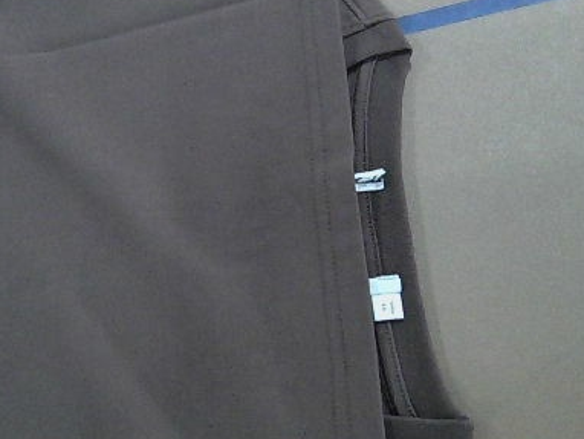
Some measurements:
> If I'm looking through this camera, how far away is the spot at pixel (29,268)?
35.2 cm
> If I'm looking through this camera, how far away is the spot at pixel (375,415)?
28.5 cm
> If I'm looking through this camera, how far away is the spot at pixel (551,120)?
30.9 cm
> If I'm looking through this camera, how far away is the spot at pixel (453,323)?
29.1 cm
> If I'm looking through this camera, how far away is the spot at pixel (532,178)?
30.3 cm
> If I'm looking through this camera, how far away is the spot at pixel (204,77)?
36.5 cm
